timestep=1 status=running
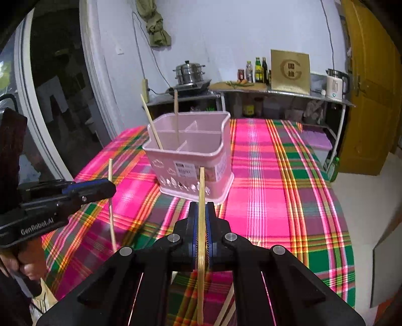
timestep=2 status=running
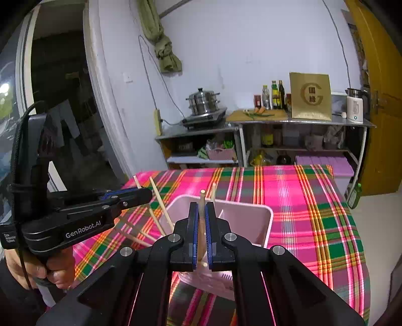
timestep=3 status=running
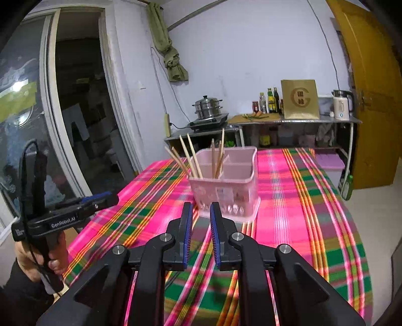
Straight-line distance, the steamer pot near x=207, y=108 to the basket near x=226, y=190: 120.8 centimeters.
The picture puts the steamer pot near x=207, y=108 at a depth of 135.2 centimeters.
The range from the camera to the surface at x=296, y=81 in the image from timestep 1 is 78.8 centimeters.
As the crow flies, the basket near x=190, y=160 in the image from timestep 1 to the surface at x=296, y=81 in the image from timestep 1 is 105.6 centimeters.
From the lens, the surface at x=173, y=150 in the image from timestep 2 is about 147.6 centimeters away.
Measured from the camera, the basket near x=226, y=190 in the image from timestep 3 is 30.3 centimeters away.
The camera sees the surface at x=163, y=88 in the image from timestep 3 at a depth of 142.7 centimeters.
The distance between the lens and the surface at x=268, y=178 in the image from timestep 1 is 30.2 centimeters.
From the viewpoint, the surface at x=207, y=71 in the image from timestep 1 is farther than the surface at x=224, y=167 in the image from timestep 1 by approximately 109.2 centimeters.
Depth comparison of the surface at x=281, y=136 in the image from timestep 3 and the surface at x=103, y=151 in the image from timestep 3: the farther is the surface at x=103, y=151 in the image from timestep 3.
